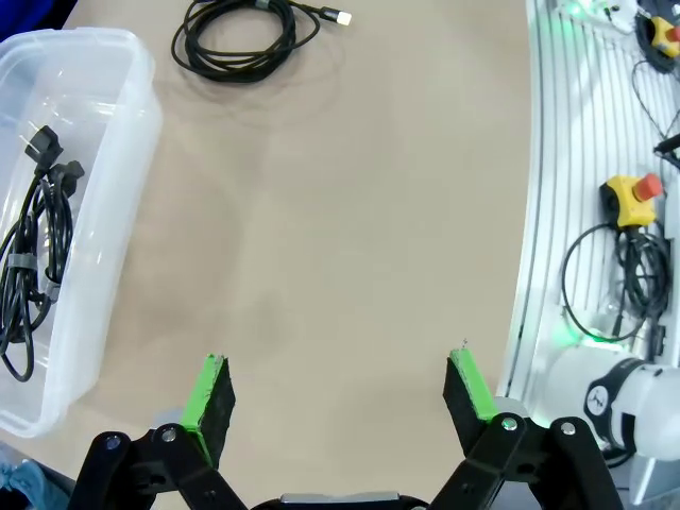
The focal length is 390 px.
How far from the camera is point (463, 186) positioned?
0.36m

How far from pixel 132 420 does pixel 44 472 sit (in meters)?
1.40

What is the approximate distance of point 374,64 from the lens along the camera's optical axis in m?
0.36

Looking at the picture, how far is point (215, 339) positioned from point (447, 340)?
21.6 centimetres

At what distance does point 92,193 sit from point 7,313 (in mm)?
133

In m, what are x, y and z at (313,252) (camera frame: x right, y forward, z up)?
(-0.023, 0.345, 0.009)

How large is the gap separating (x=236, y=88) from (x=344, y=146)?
0.411ft

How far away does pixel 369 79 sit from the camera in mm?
363

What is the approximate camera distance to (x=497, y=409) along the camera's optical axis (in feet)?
0.34

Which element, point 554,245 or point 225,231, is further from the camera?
point 554,245

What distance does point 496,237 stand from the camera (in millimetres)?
364

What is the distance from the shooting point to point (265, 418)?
330 mm

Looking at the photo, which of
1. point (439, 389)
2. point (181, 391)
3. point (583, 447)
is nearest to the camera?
point (583, 447)

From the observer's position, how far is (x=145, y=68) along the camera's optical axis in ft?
0.78

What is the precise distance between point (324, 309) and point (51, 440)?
0.34 m

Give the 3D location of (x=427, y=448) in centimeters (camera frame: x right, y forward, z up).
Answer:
(8.7, 34.3, -18.3)

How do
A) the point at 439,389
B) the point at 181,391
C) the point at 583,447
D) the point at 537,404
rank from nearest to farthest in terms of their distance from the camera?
1. the point at 583,447
2. the point at 181,391
3. the point at 439,389
4. the point at 537,404

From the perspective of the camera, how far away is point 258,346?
335mm

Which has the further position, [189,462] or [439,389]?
[439,389]

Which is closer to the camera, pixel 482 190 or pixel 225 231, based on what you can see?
pixel 225 231

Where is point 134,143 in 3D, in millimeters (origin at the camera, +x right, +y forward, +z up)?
(-165, 271, 96)

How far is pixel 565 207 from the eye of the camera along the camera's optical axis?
0.53 metres

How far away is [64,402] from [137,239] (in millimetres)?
166
